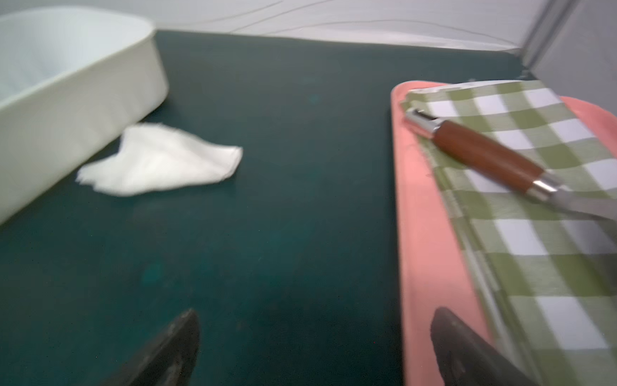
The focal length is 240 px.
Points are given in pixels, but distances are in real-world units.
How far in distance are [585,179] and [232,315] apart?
29.4 cm

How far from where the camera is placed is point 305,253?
17.0 centimetres

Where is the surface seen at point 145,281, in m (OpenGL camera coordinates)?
(-0.104, -0.053, -0.155)

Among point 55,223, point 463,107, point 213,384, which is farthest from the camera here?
point 463,107

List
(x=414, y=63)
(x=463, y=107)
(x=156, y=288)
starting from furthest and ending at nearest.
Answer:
(x=414, y=63) → (x=463, y=107) → (x=156, y=288)

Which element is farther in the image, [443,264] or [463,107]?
[463,107]

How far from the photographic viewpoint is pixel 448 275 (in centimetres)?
15.3

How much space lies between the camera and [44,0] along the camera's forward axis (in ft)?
1.395

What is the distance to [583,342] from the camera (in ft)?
0.425

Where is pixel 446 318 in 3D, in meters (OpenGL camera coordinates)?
(0.051, -0.043, -0.089)

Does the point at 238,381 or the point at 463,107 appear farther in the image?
the point at 463,107

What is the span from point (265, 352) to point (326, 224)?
8.7 cm

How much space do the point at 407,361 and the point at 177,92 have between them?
33.9cm

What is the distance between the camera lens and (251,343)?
0.443ft

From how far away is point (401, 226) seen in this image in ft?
0.570

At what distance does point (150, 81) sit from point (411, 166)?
269mm

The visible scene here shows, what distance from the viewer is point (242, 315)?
14.4 centimetres

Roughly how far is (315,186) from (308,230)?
1.66 inches

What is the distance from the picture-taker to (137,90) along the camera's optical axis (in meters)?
0.233

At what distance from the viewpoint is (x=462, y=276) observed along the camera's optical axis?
0.153 metres

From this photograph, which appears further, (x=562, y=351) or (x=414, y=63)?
(x=414, y=63)

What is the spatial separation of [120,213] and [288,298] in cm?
14.7

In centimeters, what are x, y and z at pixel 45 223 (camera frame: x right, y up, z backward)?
(-19.5, -2.1, -18.0)
